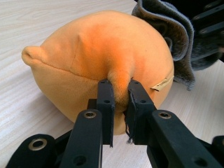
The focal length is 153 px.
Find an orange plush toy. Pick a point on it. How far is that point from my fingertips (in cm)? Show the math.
Where the fingertips would meet: pixel (117, 94), depth ≈ 11.4 cm
Orange plush toy: pixel (96, 59), depth ≈ 11.9 cm
Ahead = object depth − fingertip depth = 11.9 − 11.4 = 0.5 cm
Right of the fingertips ≈ -1.6 cm
Down from the fingertips ≈ -2.7 cm
Straight-line distance = √(ahead² + right² + down²) = √(0.5² + (-1.6)² + (-2.7)²) = 3.2 cm
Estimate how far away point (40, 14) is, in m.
0.268
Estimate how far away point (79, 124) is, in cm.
6.5
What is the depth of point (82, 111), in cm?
7.5
